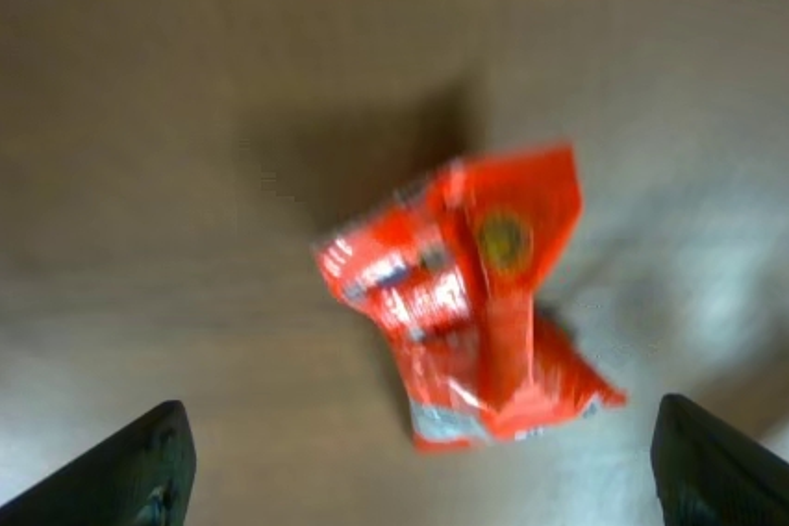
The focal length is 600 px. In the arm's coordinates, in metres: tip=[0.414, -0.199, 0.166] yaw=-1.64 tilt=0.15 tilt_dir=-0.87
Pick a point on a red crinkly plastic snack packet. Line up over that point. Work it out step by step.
Red crinkly plastic snack packet: at (439, 263)
Spot straight below the gripper: (381, 157)
Error right in the picture ≈ 0.020 m
Error up in the picture ≈ -0.029 m
Picture right, in the arm's axes = (cos(yaw), sin(yaw)) = (cos(-1.64), sin(-1.64)) = (-0.069, -0.998)
Picture up, in the arm's axes = (-sin(yaw), cos(yaw)) = (0.998, -0.069)
Move = error right * picture right + error up * picture up = 0.020 * (-0.069, -0.998) + (-0.029) * (0.998, -0.069) = (-0.030, -0.018) m
New position = tip + move = (0.414, -0.199) + (-0.030, -0.018) = (0.384, -0.217) m
Length of the move = sqrt((-0.030)^2 + (-0.018)^2) = 0.035 m
Lined up before the move (within 0.02 m)? 0.035 >= 0.02, so no
